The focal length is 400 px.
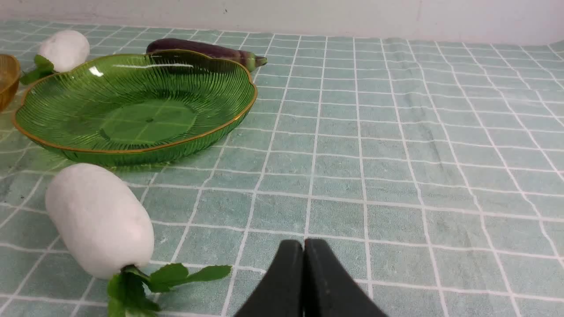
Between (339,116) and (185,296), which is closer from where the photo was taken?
(185,296)

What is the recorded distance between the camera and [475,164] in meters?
0.413

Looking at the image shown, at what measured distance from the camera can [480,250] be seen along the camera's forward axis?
1.029 feet

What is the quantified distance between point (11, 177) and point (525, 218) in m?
0.463

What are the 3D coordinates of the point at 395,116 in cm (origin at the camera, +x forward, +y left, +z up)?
(49.6, -12.9, 6.1)

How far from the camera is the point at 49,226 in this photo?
1.058 feet

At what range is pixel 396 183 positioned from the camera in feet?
1.253

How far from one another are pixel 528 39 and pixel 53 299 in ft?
2.656

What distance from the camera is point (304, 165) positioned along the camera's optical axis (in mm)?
403

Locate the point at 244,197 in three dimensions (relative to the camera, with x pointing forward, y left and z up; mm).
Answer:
(357, 41, -29)

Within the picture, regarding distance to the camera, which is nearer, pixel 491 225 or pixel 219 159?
pixel 491 225

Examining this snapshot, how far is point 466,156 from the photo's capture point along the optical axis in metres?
0.425

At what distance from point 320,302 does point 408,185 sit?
1.040ft

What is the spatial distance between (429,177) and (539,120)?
0.690ft

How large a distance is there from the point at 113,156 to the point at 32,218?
0.259ft

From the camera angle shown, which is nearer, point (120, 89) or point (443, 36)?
point (120, 89)

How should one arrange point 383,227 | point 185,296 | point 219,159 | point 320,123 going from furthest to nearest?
1. point 320,123
2. point 219,159
3. point 383,227
4. point 185,296

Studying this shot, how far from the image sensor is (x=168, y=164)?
15.46 inches

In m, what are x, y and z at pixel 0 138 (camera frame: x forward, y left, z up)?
(0.427, 0.309, 0.029)

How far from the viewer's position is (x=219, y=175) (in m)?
0.384

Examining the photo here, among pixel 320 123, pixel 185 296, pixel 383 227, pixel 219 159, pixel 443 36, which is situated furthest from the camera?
pixel 443 36

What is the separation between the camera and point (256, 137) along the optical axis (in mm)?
445

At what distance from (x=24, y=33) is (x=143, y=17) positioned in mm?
214
